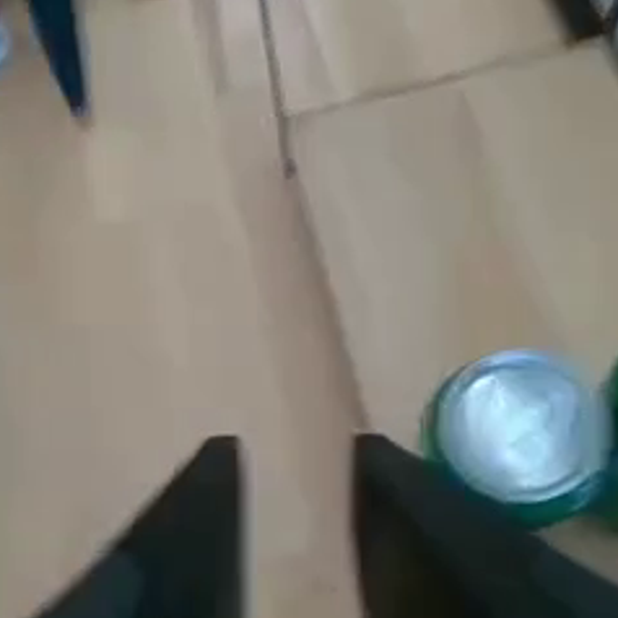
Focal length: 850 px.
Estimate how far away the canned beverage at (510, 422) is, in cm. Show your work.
Physical size ≈ 5.9 cm
Edge pixels: (447, 382), (598, 478)
Apparent size = √((598 − 447)² + (478 − 382)²) = 179 px
Depth = focal length × physical size ÷ apparent size = 850 × 5.9 ÷ 179 = 28.0 cm
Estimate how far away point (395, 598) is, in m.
0.09
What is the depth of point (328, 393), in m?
0.49
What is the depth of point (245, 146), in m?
0.57
